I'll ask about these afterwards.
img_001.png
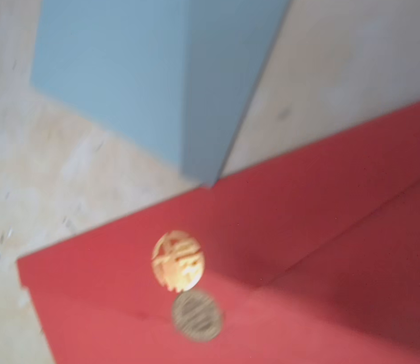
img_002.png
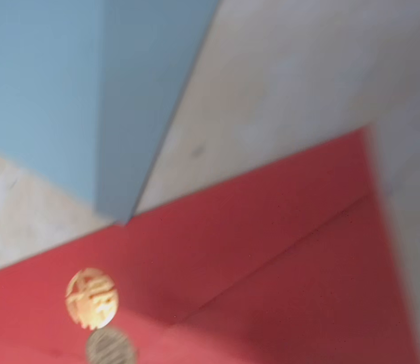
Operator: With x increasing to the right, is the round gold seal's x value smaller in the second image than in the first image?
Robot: Yes
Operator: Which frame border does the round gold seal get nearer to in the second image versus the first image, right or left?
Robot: Left
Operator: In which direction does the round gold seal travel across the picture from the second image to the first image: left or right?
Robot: Right
